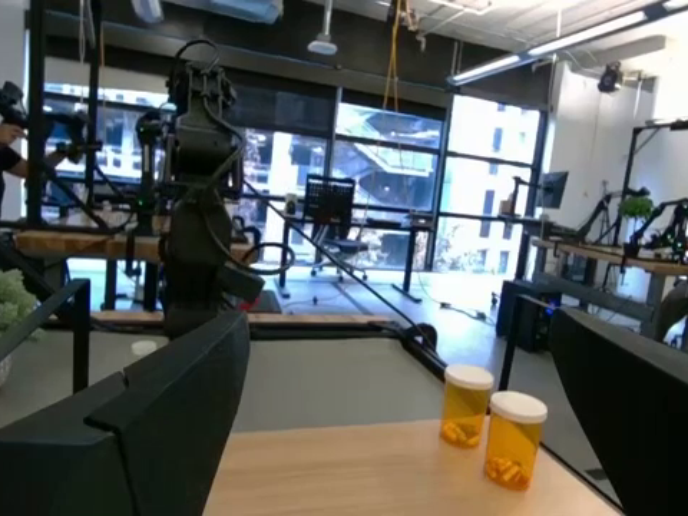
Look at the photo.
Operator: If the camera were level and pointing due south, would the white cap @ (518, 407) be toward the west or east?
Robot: West
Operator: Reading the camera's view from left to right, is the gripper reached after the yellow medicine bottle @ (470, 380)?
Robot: No
